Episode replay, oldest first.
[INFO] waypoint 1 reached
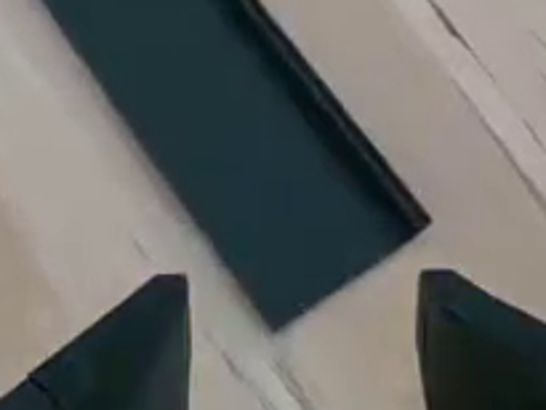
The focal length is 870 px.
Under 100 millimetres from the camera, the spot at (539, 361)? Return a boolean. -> true
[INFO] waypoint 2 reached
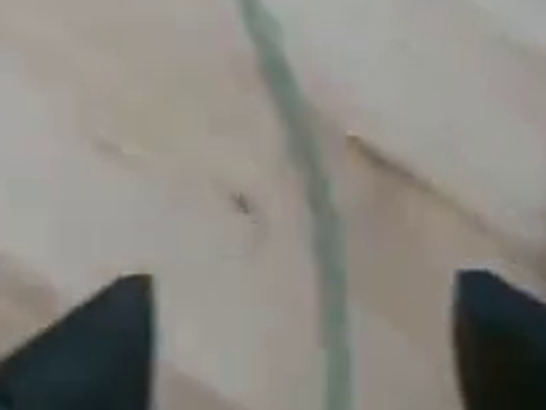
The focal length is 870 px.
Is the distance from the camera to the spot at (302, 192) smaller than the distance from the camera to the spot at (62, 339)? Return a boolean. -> false
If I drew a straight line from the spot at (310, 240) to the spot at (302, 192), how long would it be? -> 14 millimetres
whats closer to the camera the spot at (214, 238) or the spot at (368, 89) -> the spot at (214, 238)
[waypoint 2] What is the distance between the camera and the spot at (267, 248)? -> 240 millimetres
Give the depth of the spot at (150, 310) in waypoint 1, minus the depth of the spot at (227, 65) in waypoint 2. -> -158 millimetres
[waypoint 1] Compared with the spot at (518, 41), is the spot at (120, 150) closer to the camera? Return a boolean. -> true
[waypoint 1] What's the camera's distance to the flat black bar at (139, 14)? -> 238 millimetres
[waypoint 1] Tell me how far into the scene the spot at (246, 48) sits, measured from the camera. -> 242 millimetres
